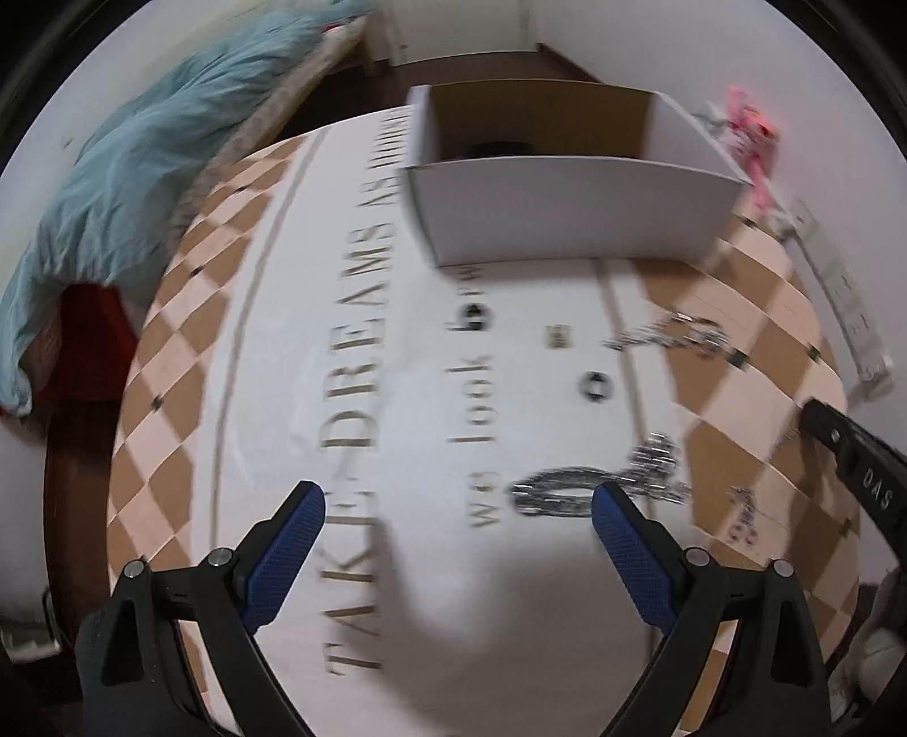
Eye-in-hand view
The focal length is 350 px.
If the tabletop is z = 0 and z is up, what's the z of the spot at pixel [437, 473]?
around 0.000 metres
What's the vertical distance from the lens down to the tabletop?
around 0.153 metres
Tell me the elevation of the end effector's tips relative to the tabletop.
around 0.019 metres
